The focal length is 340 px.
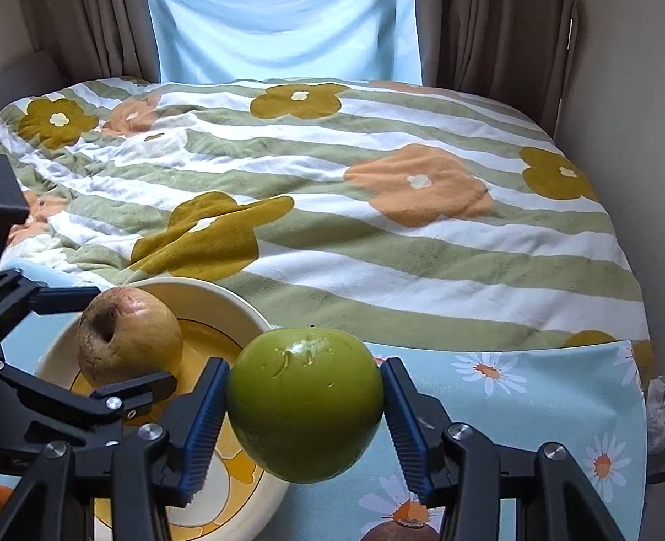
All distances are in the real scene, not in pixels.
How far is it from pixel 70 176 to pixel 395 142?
0.905 m

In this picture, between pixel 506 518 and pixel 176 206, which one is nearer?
pixel 506 518

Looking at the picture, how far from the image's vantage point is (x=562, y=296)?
439 mm

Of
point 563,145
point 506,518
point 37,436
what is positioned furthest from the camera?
point 563,145

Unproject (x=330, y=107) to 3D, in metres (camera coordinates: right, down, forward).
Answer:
(0.001, -0.428, 0.820)

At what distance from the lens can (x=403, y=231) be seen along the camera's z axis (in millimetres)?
550

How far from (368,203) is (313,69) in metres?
0.952

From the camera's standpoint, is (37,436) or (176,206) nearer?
(37,436)

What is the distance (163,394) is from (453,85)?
132.8 cm

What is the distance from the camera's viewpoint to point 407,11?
3.199 feet

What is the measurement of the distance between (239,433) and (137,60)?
162.7 cm

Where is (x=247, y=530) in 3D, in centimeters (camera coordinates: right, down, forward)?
(-3.8, 12.6, 12.5)

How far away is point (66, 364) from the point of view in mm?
189

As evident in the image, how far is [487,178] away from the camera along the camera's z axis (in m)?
0.649

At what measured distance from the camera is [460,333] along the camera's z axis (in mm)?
431

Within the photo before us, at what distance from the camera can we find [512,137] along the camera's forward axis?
0.785 m

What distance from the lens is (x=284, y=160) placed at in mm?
691

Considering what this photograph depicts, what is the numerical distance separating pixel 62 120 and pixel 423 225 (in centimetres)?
119.8

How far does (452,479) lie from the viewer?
0.064 metres

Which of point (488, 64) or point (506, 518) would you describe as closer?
point (506, 518)

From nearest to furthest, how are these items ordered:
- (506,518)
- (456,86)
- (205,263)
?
(506,518), (205,263), (456,86)

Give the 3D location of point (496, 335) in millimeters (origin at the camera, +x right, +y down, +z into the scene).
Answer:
(226, 86, 420)

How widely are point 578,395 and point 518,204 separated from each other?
491 mm
